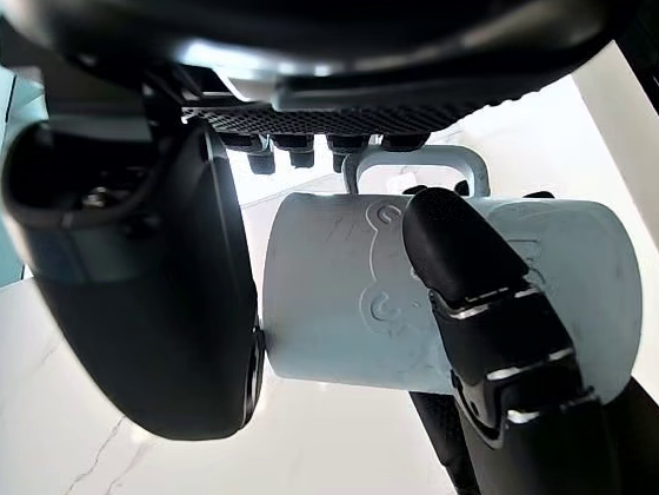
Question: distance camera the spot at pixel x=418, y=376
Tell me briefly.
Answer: 10.0 cm.

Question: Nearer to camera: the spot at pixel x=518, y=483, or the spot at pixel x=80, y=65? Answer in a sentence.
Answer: The spot at pixel x=80, y=65 is nearer.

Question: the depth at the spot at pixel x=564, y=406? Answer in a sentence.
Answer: It's 6.4 cm away.

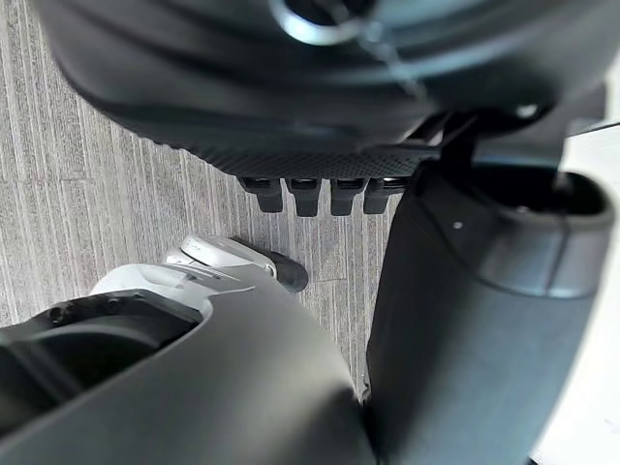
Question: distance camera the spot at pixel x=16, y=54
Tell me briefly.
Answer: 47.8 cm.

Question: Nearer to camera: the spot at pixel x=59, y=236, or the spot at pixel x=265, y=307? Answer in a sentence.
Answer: The spot at pixel x=265, y=307 is nearer.

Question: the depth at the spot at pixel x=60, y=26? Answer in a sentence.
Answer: It's 4.1 cm away.

